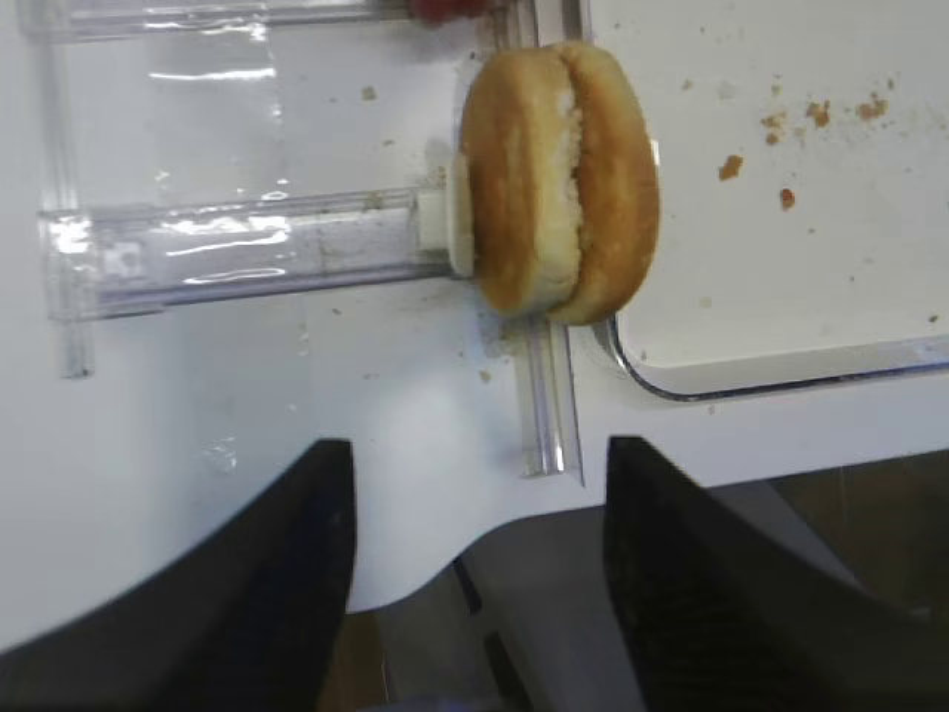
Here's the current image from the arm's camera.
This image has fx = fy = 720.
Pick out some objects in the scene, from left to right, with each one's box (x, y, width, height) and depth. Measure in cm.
1. clear plastic tube: [40, 190, 411, 129], 26.8 cm
2. bread bun: [461, 42, 199, 281], 20.5 cm
3. clear plastic tube: [525, 316, 58, 168], 29.2 cm
4. white tray: [590, 0, 359, 398], 30.4 cm

